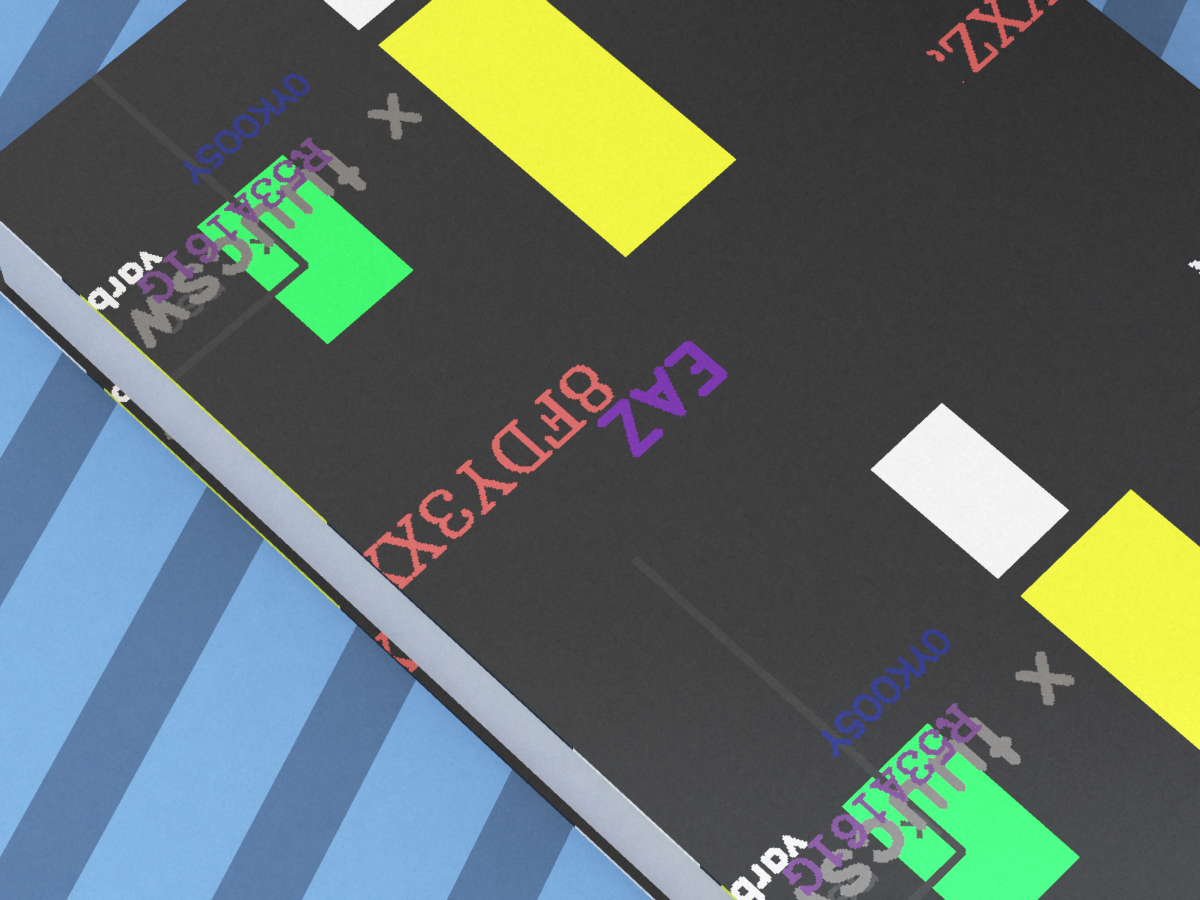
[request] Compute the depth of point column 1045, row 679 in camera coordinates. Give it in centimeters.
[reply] 53
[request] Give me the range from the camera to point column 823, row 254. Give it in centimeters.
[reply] 56
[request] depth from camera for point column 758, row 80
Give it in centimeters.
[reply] 57
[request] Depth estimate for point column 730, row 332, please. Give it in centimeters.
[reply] 55
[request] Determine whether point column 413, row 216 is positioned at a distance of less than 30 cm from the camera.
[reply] no
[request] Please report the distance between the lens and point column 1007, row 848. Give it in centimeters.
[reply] 52
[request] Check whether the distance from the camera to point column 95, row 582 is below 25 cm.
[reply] no
